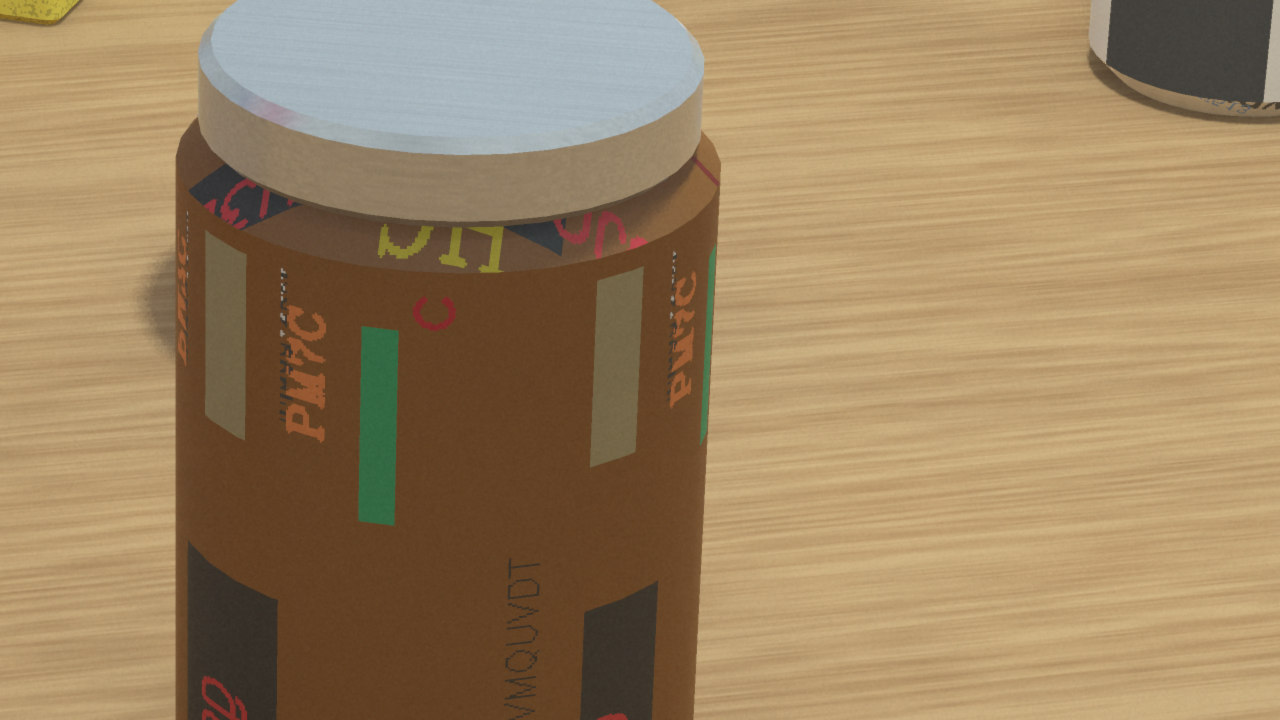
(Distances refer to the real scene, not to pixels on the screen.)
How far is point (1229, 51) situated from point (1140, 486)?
18.5cm

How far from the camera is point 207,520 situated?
0.816 meters

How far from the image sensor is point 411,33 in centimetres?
80.8

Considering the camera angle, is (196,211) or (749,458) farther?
(749,458)

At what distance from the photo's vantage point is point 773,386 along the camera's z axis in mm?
1019

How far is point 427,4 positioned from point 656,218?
58 millimetres

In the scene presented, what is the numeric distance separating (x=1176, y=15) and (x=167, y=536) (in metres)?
0.303

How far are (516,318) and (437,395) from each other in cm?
1.7

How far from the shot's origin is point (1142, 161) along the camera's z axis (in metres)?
1.129

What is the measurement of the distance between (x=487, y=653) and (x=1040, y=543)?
187 millimetres

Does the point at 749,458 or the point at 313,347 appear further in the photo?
the point at 749,458

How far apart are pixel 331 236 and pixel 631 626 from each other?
0.279 feet

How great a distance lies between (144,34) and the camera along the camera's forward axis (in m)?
1.173

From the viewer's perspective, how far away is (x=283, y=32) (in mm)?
806

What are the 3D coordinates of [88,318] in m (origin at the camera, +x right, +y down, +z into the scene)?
(-0.111, -0.008, 1.035)

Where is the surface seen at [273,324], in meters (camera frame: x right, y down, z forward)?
(-0.056, -0.005, 0.788)

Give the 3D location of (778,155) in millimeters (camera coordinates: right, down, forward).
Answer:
(30, -45, 1124)

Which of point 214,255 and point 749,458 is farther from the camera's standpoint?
point 749,458

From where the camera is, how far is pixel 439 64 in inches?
31.37

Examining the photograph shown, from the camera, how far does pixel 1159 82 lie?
1151 mm

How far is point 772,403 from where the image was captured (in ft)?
3.320
